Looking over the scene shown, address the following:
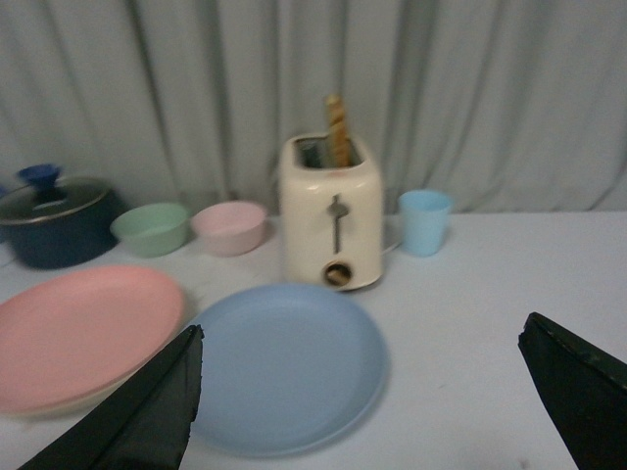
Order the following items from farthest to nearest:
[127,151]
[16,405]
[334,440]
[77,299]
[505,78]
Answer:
[127,151] → [505,78] → [77,299] → [16,405] → [334,440]

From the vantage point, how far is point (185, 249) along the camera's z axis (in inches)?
25.39

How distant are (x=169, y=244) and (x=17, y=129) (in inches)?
11.94

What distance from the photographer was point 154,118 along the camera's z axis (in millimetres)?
614

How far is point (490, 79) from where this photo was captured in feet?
1.896

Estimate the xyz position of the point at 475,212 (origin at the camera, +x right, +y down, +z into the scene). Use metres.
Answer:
(0.300, -0.050, 0.723)

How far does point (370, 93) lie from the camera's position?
22.61 inches

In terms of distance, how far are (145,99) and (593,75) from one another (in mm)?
674

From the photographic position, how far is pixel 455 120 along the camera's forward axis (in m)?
0.606

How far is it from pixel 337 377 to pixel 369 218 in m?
0.190

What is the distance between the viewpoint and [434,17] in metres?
0.532

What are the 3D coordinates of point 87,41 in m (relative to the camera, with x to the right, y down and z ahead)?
(-0.314, -0.276, 0.537)

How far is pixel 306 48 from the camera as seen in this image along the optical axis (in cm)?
55.2

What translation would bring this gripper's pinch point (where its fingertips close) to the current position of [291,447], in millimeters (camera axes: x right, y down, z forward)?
(-27, 155, 229)

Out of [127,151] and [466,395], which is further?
[127,151]

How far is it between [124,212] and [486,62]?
2.011ft

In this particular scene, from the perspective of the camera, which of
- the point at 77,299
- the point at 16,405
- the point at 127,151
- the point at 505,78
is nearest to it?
the point at 16,405

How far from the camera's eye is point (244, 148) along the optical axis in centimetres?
63.4

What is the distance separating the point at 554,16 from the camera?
0.530 meters

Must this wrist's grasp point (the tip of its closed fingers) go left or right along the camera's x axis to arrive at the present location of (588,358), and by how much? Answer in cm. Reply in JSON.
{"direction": "right", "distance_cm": 4.7}

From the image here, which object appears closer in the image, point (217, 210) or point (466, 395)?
point (466, 395)

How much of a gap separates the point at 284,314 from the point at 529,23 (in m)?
0.526

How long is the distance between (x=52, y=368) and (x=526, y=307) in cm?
56.9

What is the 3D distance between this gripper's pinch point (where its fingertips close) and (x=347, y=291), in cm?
43.9

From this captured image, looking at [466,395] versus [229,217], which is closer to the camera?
[466,395]

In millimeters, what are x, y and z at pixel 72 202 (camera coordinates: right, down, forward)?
(-369, -57, 590)

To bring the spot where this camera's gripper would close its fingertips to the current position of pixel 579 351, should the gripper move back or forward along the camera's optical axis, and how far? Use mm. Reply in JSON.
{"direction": "back", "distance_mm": 21}
